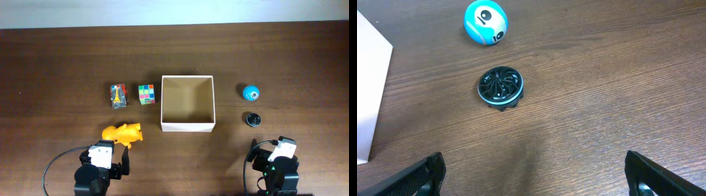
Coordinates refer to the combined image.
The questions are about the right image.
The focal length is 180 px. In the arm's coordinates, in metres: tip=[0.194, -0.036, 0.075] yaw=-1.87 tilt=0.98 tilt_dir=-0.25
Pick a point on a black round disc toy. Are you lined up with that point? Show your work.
Black round disc toy: pixel (499, 87)
Going straight down, the gripper lands at: (536, 181)
Offset right in the picture ≈ -0.039 m
Offset up in the picture ≈ 0.093 m
Picture right, in the arm's axes = (cos(yaw), sin(yaw)) = (cos(-1.87), sin(-1.87)) = (-0.295, -0.956)
Picture up, in the arm's axes = (-sin(yaw), cos(yaw)) = (0.956, -0.295)
Move = offset right * picture right + offset up * picture up = -0.039 * (-0.295, -0.956) + 0.093 * (0.956, -0.295) = (0.100, 0.010) m
Goal = tip + move = (0.194, -0.036) + (0.100, 0.010) = (0.294, -0.026) m
Length of the move = sqrt(0.100^2 + 0.010^2) = 0.100 m
Lined up (within 0.02 m)? 0.100 >= 0.02, so no
